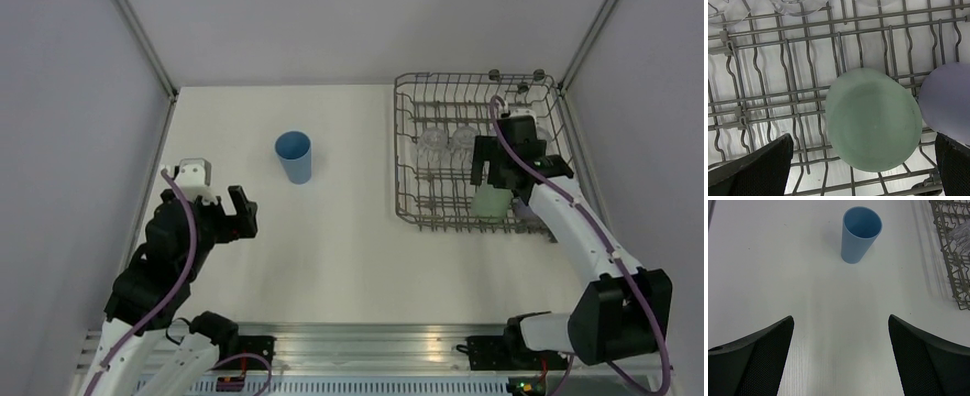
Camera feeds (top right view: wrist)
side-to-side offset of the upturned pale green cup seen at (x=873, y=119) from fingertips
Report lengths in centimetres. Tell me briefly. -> Roughly 0.7 cm right for the upturned pale green cup seen at (x=873, y=119).
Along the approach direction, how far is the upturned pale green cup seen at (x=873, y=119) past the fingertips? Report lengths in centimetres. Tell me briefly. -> That'd be 1.1 cm.
